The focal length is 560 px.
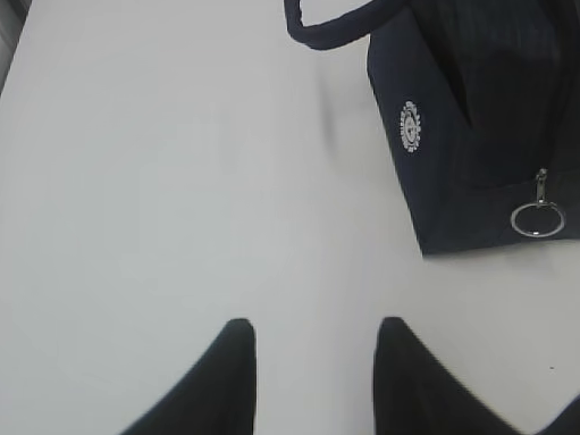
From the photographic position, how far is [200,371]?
9.4cm

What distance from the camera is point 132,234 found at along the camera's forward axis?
460 mm

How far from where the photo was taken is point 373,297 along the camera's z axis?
39.2 centimetres

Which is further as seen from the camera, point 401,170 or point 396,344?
point 401,170

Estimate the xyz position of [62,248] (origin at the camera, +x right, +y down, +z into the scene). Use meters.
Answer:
(-0.186, 0.025, 0.465)

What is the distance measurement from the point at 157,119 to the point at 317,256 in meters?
0.225

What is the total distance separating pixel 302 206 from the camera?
44.8 centimetres

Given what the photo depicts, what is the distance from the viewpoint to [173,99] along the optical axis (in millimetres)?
551

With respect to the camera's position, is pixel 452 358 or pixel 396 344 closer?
pixel 396 344

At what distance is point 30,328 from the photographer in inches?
16.72

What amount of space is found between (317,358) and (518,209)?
0.525ft

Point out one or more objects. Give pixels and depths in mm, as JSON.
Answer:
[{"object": "bag", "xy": [485, 106], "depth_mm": 291}]

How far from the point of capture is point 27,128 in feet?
1.841

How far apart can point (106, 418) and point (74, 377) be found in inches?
1.64

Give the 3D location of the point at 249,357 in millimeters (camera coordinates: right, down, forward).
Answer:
(-8, 26, 105)

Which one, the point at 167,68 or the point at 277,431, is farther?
the point at 167,68

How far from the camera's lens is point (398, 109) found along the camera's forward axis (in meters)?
0.413

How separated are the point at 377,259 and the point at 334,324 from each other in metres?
0.059
